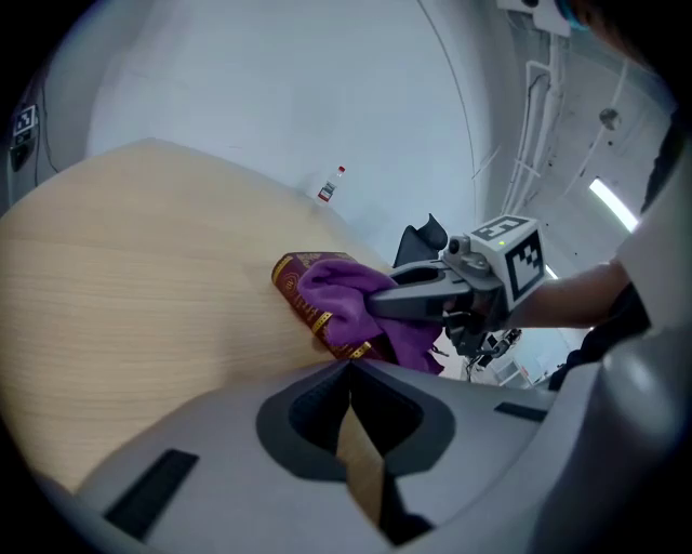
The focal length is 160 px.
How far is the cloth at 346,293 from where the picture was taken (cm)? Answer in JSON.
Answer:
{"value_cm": 15.1}
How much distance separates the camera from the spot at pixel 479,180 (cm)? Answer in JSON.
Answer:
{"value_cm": 169.9}
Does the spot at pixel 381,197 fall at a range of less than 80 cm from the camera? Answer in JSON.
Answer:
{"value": false}
